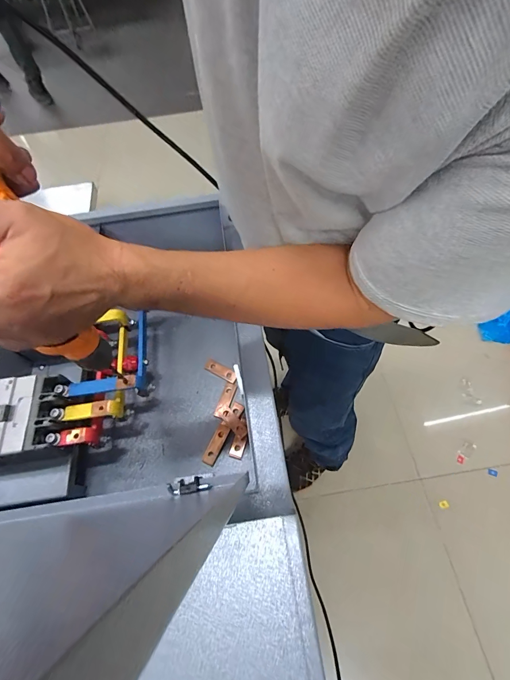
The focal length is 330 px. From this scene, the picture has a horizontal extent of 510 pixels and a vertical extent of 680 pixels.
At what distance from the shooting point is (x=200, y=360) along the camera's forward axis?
58.2cm

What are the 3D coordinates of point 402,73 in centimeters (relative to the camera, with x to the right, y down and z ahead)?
(6.2, -11.1, 13.8)

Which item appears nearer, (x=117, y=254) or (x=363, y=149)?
(x=363, y=149)

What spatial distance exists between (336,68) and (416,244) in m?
0.099

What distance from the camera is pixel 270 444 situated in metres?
0.366

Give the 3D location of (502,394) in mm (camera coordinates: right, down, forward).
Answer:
(880, 195, 1172)

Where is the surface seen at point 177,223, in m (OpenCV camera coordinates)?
(-0.168, -0.254, 0.718)

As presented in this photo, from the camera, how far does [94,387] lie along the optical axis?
1.648 feet

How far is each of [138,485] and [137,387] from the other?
0.143 m

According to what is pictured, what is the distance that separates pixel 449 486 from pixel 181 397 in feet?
3.220

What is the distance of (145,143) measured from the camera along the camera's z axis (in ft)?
6.673

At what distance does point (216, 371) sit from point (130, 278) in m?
0.326

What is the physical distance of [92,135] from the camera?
1.871 metres

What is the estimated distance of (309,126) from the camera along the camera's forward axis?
0.578ft

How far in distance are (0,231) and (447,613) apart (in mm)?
1286

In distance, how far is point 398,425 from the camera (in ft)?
4.060

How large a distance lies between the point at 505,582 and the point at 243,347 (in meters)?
1.098

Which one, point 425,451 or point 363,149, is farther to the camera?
point 425,451

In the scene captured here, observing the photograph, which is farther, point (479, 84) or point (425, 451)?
point (425, 451)

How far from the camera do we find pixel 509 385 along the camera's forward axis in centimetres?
118.3

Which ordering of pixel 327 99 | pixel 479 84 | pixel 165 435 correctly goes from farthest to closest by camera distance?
1. pixel 165 435
2. pixel 327 99
3. pixel 479 84

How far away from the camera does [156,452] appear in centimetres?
51.2

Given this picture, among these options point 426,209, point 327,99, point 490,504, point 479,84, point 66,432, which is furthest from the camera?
point 490,504
